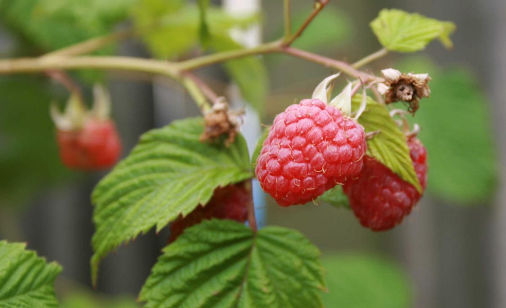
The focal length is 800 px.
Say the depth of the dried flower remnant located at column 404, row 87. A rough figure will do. 6 inches
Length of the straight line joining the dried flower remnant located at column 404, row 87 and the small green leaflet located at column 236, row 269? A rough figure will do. 2 inches
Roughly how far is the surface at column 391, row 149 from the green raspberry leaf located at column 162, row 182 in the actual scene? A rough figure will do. 2 inches
